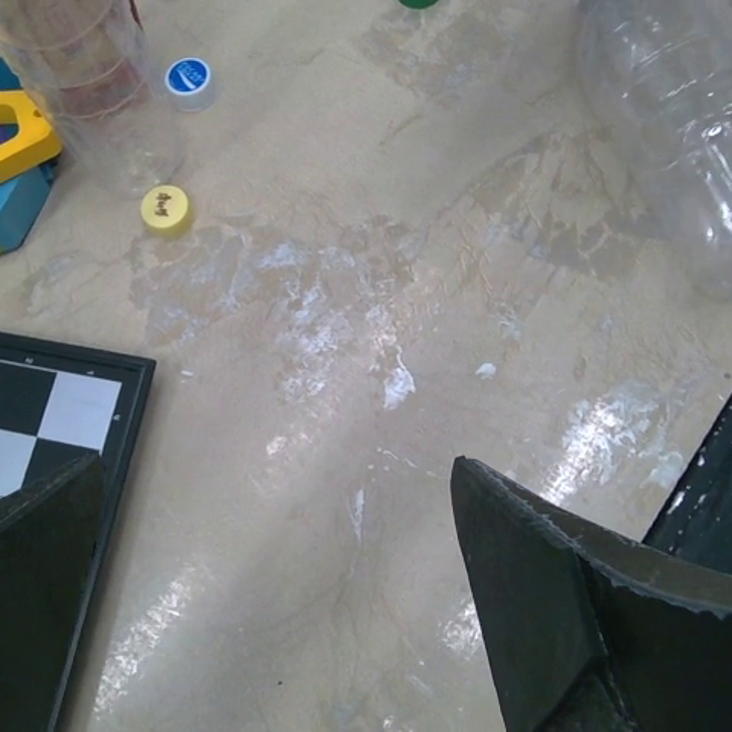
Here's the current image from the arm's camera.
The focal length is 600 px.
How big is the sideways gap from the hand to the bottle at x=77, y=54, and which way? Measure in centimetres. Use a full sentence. With respect to the gripper tips, the lateral displacement of the bottle at x=77, y=54 is 9.0 centimetres to the left.
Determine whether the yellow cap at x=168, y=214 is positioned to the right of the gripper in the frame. No.
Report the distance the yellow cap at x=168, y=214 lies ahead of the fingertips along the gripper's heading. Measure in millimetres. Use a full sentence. Along where the gripper points, the separation between its tips and the yellow cap at x=168, y=214 is 217 millimetres.
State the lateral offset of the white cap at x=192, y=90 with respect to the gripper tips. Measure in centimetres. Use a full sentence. I need to move sideways to line up with the white cap at x=192, y=90, and the move is 6.1 centimetres to the left.
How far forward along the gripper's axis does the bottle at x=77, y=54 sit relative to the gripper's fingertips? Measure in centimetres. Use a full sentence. Only counting the approach direction, the bottle at x=77, y=54 is forward of the fingertip plane by 18.9 centimetres.
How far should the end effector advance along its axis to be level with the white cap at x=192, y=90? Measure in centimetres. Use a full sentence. Measured along the approach axis, the fingertips are short of the white cap at x=192, y=90 by 29.2 centimetres.
